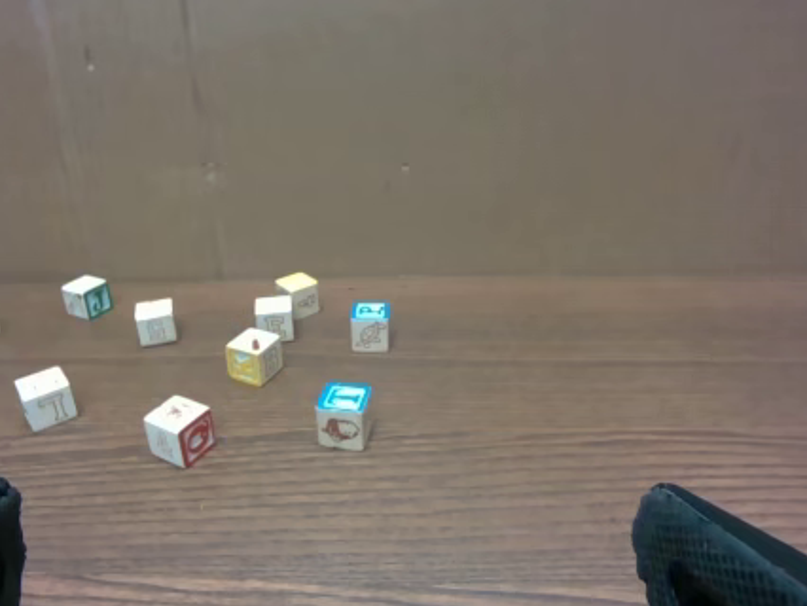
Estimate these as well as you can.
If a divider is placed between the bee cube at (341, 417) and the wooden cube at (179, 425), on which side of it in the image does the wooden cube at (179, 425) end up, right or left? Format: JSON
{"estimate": "left"}
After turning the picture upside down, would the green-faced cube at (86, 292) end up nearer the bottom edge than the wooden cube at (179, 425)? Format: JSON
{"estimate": "yes"}
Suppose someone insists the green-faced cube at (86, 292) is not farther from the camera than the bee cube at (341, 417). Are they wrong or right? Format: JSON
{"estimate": "wrong"}
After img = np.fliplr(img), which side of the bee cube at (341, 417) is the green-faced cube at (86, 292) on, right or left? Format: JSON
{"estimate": "right"}
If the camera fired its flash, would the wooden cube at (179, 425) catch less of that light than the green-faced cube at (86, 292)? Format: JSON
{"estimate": "no"}
